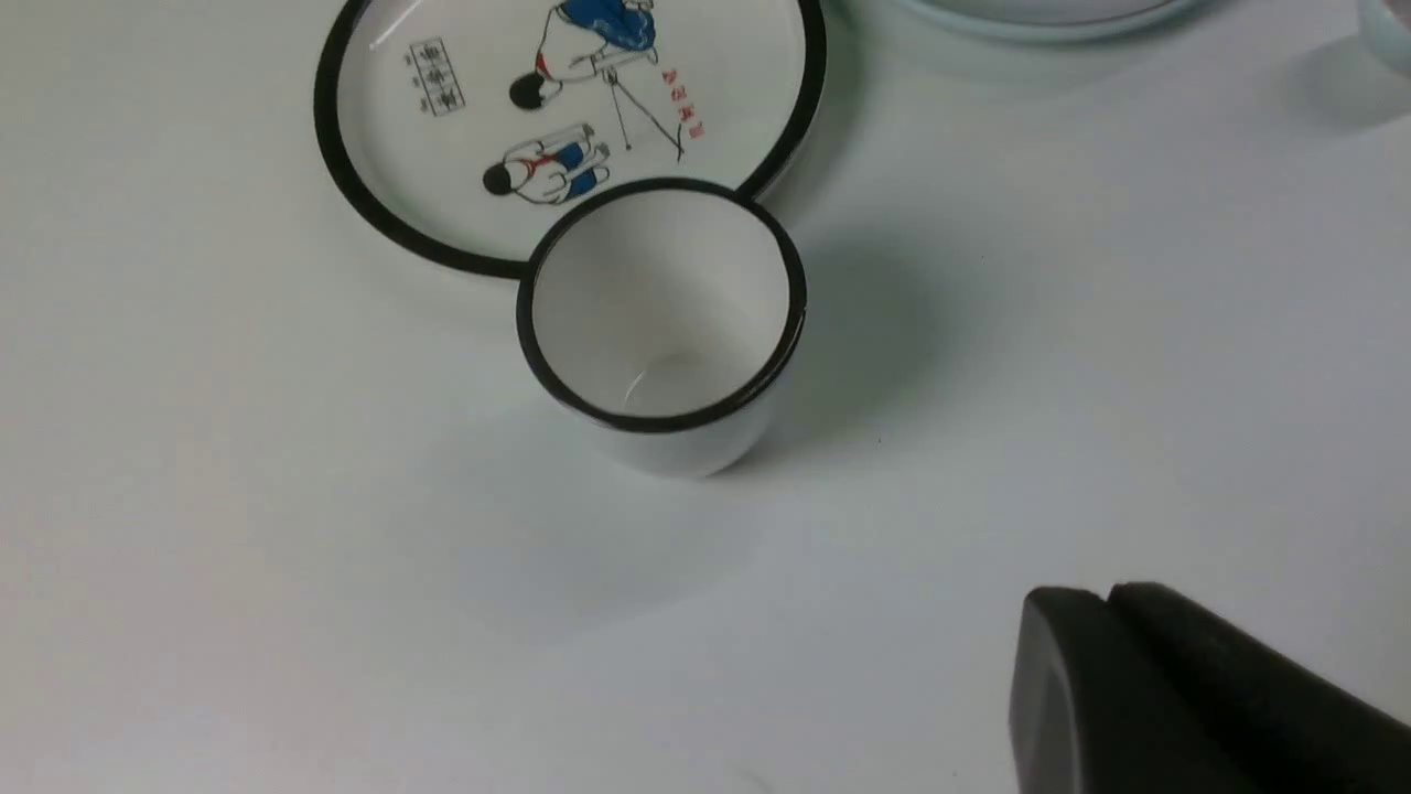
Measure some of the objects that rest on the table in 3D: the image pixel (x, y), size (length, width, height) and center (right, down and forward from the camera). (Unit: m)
white cup: [666, 317]; [0.075, 0.074, 0.077]; [-0.009, -0.009, 0.296] m

